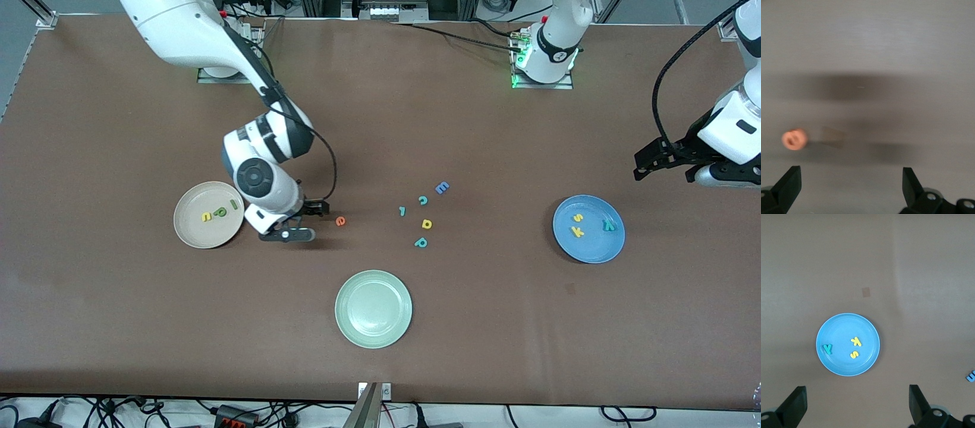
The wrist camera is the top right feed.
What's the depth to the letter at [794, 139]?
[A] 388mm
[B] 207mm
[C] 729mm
[B]
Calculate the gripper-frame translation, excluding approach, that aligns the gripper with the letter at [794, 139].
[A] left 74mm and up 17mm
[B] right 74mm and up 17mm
[A]
